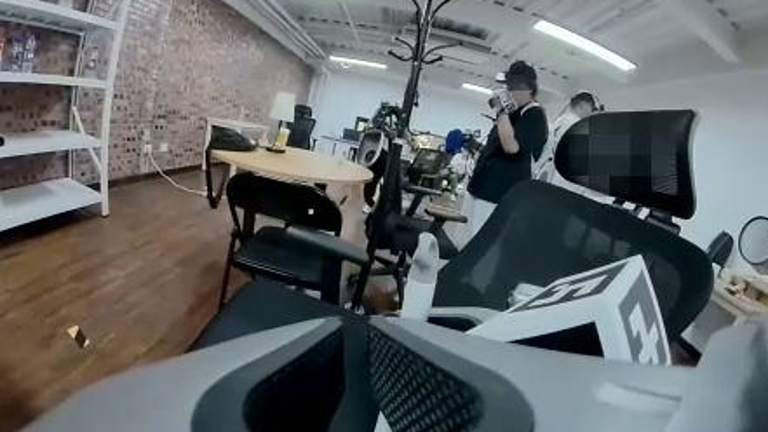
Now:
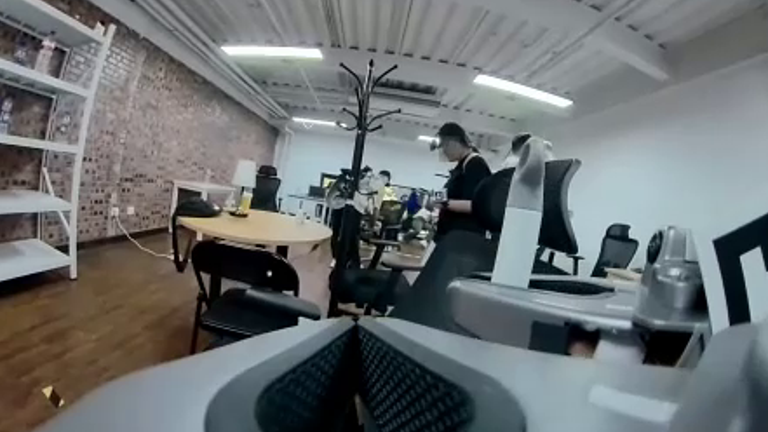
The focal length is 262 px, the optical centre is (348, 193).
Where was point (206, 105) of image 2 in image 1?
[240, 40]
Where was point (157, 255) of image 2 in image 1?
[191, 191]
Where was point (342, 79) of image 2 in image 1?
[385, 16]
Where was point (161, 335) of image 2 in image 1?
[192, 272]
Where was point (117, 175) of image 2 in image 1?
[150, 111]
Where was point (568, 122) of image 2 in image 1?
[625, 88]
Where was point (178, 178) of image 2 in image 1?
[212, 115]
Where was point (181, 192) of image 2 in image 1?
[215, 129]
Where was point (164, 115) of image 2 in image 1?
[197, 51]
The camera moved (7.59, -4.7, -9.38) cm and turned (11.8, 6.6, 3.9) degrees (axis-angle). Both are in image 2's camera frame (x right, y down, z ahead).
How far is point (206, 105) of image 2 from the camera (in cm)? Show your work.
Same point in image 1: (240, 40)
Lens distortion: too large to triangulate
Estimated depth ≈ 360.8 cm
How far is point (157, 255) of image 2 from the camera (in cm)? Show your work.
Same point in image 1: (191, 191)
Lens distortion: too large to triangulate
Estimated depth ≈ 236.4 cm
